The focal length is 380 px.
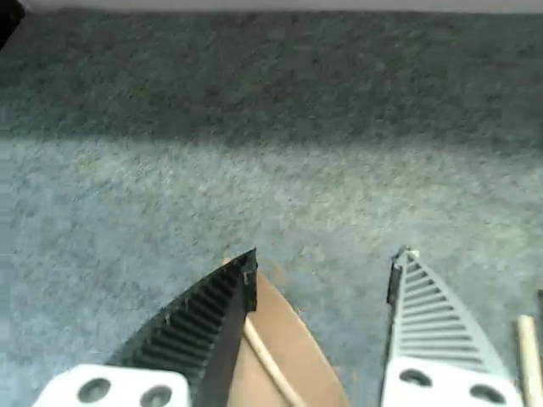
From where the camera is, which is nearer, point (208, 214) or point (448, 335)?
point (448, 335)

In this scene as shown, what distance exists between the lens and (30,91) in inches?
10.78

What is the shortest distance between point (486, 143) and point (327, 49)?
0.105 meters

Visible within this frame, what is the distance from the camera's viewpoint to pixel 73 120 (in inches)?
9.88

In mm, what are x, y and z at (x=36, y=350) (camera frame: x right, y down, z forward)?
(-118, 74, 192)

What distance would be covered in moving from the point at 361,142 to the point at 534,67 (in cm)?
9.5

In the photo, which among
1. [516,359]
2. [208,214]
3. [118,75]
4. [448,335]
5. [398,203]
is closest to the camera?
[448,335]

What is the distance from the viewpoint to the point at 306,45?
9.23 inches

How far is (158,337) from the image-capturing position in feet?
0.299

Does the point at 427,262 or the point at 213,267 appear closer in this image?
the point at 427,262

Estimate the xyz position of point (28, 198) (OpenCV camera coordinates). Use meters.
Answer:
(-0.146, -0.003, 0.232)

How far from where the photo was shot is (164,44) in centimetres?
26.2

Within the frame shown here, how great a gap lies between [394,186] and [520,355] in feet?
0.277

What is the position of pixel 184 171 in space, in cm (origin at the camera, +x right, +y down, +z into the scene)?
(-4.9, -1.8, 21.5)

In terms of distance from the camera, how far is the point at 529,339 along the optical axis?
146mm

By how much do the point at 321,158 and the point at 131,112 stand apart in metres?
0.128

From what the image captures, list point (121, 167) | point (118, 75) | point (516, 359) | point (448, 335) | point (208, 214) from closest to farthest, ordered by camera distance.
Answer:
point (448, 335) → point (516, 359) → point (208, 214) → point (121, 167) → point (118, 75)

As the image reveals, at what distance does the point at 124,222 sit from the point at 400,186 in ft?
0.480

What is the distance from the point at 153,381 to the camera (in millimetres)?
74

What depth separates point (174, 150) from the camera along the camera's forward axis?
0.223m

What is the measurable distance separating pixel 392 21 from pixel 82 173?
0.205 meters

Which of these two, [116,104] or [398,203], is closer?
[398,203]

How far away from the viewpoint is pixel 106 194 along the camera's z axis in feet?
0.723
